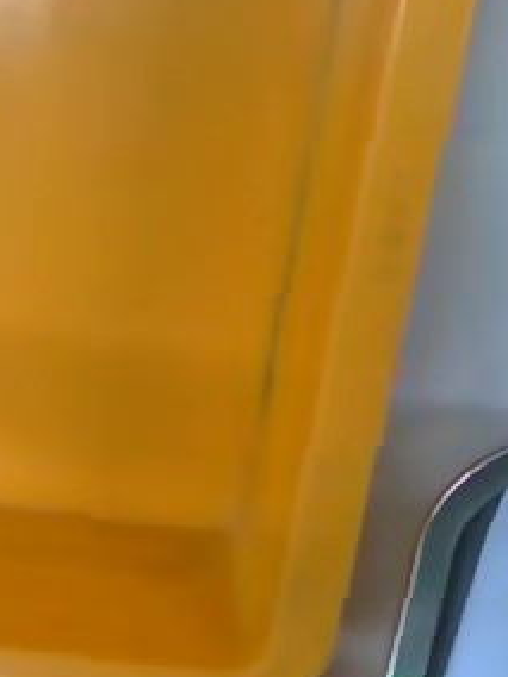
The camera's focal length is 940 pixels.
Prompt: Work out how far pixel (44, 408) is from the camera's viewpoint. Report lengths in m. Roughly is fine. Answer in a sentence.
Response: The estimated depth of pixel (44, 408) from the camera is 0.28 m.

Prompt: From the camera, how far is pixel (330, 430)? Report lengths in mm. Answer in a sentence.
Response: The estimated depth of pixel (330, 430) from the camera is 209 mm.

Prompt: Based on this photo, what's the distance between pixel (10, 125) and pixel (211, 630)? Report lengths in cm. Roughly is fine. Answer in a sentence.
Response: The segment joining pixel (10, 125) and pixel (211, 630) has a length of 14 cm.

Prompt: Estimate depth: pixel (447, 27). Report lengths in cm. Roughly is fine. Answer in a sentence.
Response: From the viewpoint of this photo, pixel (447, 27) is 19 cm away.

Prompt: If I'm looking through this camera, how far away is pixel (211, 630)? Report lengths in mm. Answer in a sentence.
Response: From where the picture was taken, pixel (211, 630) is about 244 mm away.

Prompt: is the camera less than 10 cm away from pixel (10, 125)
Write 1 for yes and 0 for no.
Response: 0

